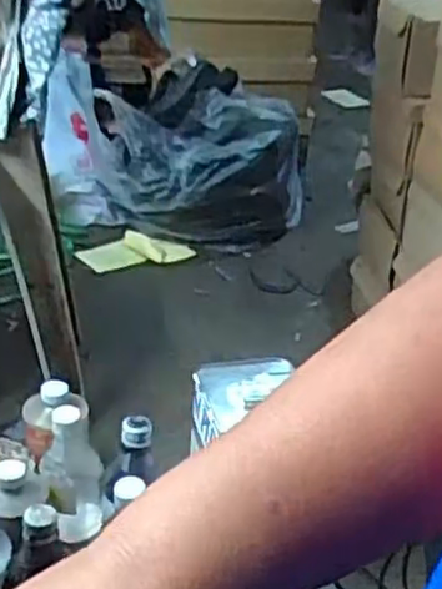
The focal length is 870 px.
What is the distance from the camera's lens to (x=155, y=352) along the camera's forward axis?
1.402 metres

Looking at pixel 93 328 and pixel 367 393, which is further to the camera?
pixel 93 328

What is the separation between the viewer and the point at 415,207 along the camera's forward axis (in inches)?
46.90

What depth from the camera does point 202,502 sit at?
0.875 feet

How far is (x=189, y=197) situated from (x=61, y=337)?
1.892 ft

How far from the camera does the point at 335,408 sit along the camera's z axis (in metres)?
0.285

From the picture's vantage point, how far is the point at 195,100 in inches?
62.33

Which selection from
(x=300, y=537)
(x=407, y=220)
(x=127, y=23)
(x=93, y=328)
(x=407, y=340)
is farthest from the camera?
(x=93, y=328)

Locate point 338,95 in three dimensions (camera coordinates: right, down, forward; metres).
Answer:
(0.322, -0.534, 2.440)

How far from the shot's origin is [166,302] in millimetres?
1458

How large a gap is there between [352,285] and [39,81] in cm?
67.6

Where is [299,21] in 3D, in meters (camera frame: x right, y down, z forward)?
(0.161, -0.552, 1.860)

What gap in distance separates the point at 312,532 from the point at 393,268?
1021mm

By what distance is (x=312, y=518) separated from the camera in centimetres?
27.0

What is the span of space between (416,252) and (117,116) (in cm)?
66.3

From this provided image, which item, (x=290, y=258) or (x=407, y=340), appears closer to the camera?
(x=407, y=340)

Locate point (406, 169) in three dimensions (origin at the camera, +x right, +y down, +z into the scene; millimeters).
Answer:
(254, -169, 1213)

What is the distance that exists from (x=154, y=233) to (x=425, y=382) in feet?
4.395

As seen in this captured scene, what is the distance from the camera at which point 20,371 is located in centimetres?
124.5

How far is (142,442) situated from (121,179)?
805 millimetres

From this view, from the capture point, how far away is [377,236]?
135.2cm

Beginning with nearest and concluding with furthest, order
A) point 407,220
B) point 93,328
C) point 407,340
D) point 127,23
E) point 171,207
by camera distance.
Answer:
point 407,340 → point 127,23 → point 407,220 → point 93,328 → point 171,207
